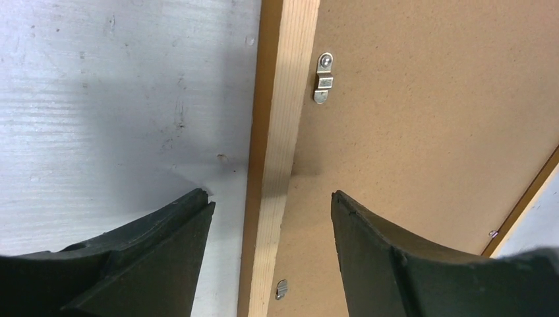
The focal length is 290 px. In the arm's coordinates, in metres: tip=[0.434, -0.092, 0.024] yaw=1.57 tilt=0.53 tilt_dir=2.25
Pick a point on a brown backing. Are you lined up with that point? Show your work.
Brown backing: at (430, 137)
Going straight down, the gripper lands at: (268, 194)
Error right in the image ≈ 0.123 m
Error up in the image ≈ 0.004 m
Image right, in the arm's axes = (cos(yaw), sin(yaw)) = (cos(1.57), sin(1.57)) = (0.001, 1.000)
Image up, in the arm's axes = (-sin(yaw), cos(yaw)) = (-1.000, 0.001)
Move = error right * image right + error up * image up = 0.123 * (0.001, 1.000) + 0.004 * (-1.000, 0.001) = (-0.004, 0.123) m
Target = tip + move = (0.434, -0.092) + (-0.004, 0.123) = (0.430, 0.031) m
Length of the move = sqrt((-0.004)^2 + 0.123^2) = 0.123 m
Lined up (within 0.02 m)? 0.123 >= 0.02, so no
